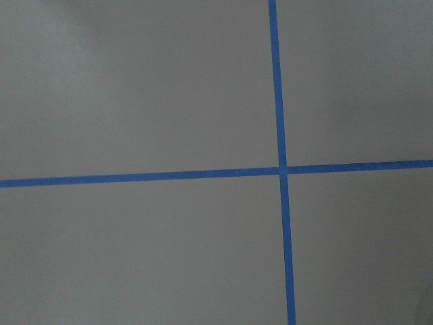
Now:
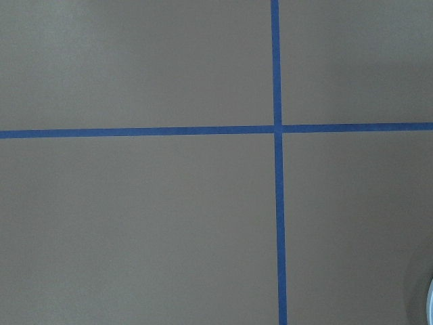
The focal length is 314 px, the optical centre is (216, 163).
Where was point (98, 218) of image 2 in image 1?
[107, 264]
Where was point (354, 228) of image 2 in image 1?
[362, 268]
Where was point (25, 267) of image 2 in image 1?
[36, 314]
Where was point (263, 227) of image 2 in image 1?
[271, 270]
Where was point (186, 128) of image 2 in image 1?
[191, 172]
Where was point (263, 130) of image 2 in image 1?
[268, 172]
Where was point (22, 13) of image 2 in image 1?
[25, 62]
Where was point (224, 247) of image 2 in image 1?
[233, 290]
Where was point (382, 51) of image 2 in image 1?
[385, 89]
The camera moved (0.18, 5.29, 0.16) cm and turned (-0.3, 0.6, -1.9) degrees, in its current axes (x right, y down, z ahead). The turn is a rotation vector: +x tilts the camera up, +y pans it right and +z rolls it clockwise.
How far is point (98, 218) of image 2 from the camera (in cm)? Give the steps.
In image 1: (107, 264)
Lens distortion: small
Without the rotation = (107, 264) rotated by (0.3, -0.6, 1.9) degrees = (100, 259)
Parallax in y = 259 - 218 = 41 px
Pixels from centre = 259 - 163 = 96 px
Depth = (focal length * move down - pixels from centre * move ahead) / parallax = (314 * 5.29 - 96 * 0.16) / 41 = (1661.06 - 15.36) / 41 = 1645.7 / 41 = 40.1 cm
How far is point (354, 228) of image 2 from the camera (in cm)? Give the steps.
In image 1: (362, 268)
Lens distortion: small
Without the rotation = (362, 268) rotated by (0.3, -0.6, 1.9) degrees = (354, 270)
Parallax in y = 270 - 228 = 42 px
Pixels from centre = 270 - 163 = 107 px
Depth = (focal length * move down - pixels from centre * move ahead) / parallax = (314 * 5.29 - 107 * 0.16) / 42 = (1661.06 - 17.12) / 42 = 1643.94 / 42 = 39.1 cm
